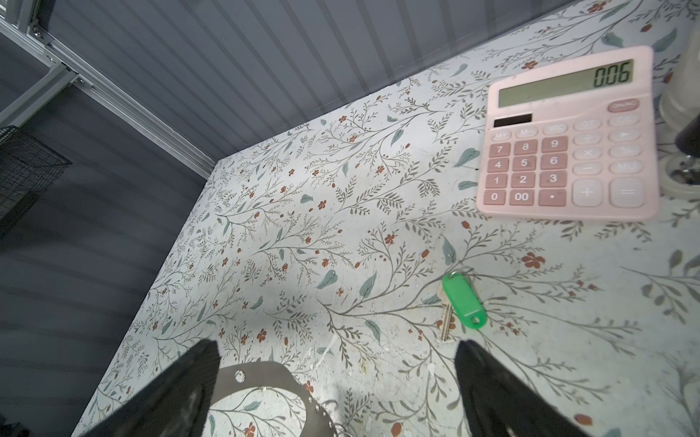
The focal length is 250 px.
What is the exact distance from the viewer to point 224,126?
691 millimetres

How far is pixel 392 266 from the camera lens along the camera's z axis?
0.928 feet

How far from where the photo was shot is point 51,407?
0.510m

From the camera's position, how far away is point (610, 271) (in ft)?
0.600

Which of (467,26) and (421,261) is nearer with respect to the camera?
(421,261)

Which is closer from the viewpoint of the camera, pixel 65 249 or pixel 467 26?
pixel 467 26

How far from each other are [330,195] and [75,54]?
720 millimetres

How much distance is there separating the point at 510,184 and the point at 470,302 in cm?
11.5

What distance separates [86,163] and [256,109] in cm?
43.5

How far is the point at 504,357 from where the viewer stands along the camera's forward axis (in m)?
0.193

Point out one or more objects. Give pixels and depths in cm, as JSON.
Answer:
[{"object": "key", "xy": [446, 318], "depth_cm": 22.5}]

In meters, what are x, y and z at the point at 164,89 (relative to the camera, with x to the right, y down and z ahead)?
(-0.437, -0.295, 0.621)

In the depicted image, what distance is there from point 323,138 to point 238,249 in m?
0.268

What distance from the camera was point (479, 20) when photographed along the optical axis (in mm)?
384

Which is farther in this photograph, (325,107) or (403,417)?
(325,107)

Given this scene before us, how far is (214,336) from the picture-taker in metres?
0.395

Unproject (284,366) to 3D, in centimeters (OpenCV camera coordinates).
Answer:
(-6.4, 17.5, 29.7)

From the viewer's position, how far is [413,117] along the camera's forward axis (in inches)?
15.18
